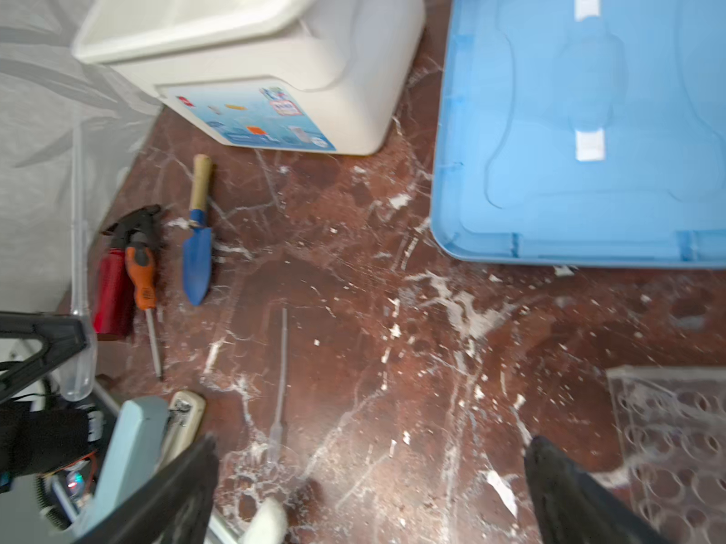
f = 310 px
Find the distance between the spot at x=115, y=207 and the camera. Roughly 55.7 cm from the viewpoint.
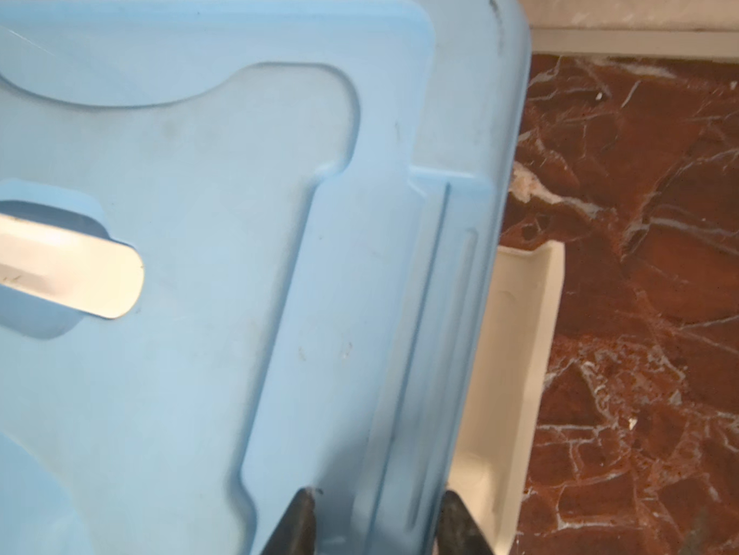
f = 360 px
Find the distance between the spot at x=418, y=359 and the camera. Roughly 9.4 cm from the viewpoint.
